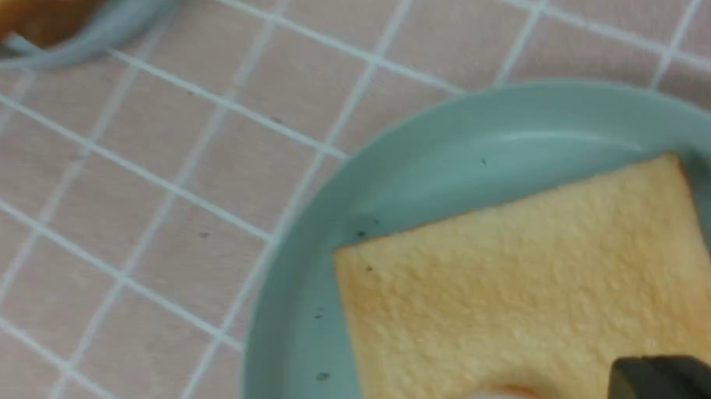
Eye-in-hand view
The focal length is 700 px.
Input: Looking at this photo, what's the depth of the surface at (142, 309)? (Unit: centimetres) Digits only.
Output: 27.2
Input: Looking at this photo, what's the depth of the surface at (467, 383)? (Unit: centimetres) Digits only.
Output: 18.3
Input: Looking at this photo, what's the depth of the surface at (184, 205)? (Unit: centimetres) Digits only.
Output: 28.0
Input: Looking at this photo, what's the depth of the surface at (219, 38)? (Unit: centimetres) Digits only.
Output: 30.0
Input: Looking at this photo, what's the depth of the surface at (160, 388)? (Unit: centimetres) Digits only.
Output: 25.9
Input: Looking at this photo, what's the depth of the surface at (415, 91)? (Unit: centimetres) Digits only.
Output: 26.5
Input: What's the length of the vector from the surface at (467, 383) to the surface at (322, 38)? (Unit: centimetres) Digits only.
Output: 15.8
